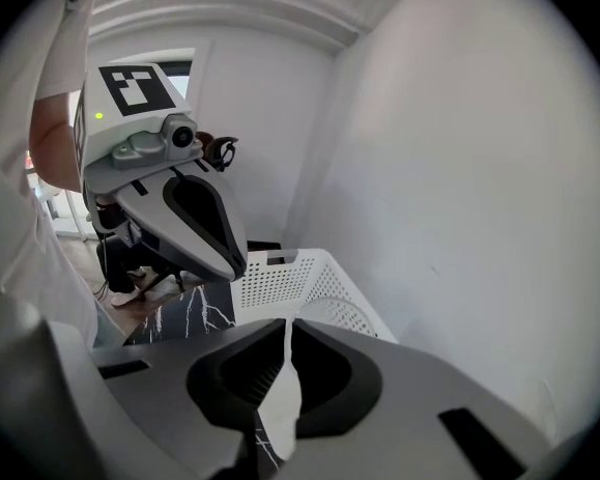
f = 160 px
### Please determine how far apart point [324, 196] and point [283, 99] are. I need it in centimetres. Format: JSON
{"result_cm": 86.5}

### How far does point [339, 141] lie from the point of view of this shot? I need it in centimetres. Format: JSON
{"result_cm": 79.8}

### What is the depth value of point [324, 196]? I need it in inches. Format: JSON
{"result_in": 36.5}

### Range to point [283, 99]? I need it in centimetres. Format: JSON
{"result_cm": 97.0}

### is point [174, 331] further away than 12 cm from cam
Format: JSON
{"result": true}

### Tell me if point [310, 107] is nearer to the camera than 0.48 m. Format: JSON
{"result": false}

